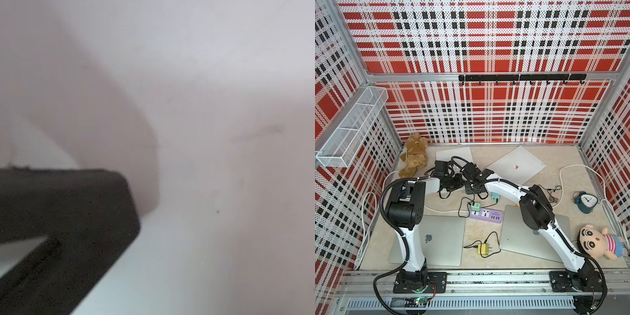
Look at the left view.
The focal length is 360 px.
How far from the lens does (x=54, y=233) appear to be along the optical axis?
0.268ft

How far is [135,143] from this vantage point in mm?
96

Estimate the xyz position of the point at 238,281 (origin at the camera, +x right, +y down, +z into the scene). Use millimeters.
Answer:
(20, 29, 86)

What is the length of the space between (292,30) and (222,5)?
0.02m

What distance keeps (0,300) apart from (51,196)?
21 millimetres

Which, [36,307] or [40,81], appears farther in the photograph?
[40,81]

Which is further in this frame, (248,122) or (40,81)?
(40,81)

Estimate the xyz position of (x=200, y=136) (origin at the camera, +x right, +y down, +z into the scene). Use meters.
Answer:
(0.011, -0.005, 0.088)

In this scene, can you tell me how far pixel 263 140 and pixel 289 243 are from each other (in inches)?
0.95

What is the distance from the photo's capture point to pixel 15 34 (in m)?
0.11

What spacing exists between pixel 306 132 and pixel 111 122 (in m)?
0.05

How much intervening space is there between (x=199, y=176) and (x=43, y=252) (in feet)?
0.12

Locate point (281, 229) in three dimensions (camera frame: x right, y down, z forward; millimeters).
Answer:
(30, 16, 81)

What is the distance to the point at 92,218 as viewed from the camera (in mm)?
86

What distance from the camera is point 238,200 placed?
3.35 inches

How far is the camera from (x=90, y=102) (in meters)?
0.10

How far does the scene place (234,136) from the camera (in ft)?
0.28

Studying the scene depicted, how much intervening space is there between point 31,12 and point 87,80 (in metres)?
0.02

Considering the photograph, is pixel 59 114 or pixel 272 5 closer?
pixel 272 5

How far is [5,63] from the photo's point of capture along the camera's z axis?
0.361ft

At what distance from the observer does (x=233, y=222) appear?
8.6 centimetres
